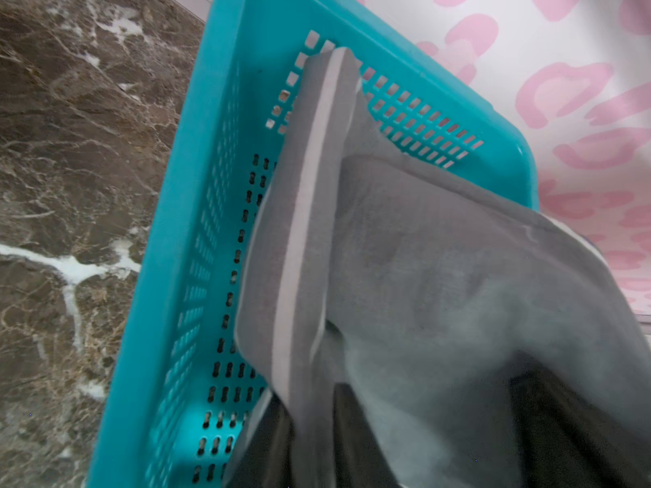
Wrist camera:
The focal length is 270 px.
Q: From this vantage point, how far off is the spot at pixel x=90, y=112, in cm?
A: around 17.1 cm
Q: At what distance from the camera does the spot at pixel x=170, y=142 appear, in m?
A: around 0.192 m
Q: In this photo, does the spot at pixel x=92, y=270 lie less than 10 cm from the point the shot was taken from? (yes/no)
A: no
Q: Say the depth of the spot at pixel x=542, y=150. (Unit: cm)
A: around 28.0 cm
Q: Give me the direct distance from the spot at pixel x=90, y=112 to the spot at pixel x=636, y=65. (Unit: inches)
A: around 14.7 in
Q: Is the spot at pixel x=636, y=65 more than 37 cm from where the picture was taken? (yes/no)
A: no
